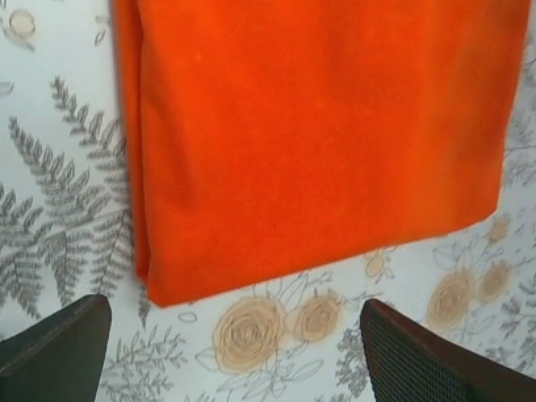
### Compute the lateral displacement of the orange cloth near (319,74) from the center of the fingertips. Tell me briefly.
About 34 millimetres right, I think.

### After a 200 millimetres push forward along its pointing axis, is the end effector still shy of the orange cloth? (yes/no)
No

